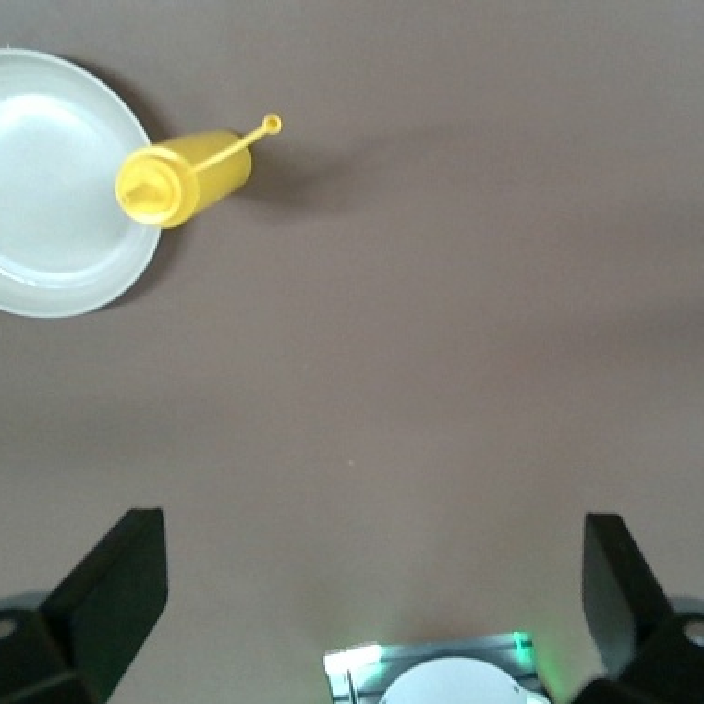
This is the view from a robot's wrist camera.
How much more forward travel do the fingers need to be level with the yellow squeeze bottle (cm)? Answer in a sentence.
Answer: The yellow squeeze bottle is 24 cm ahead.
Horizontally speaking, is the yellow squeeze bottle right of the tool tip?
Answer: no
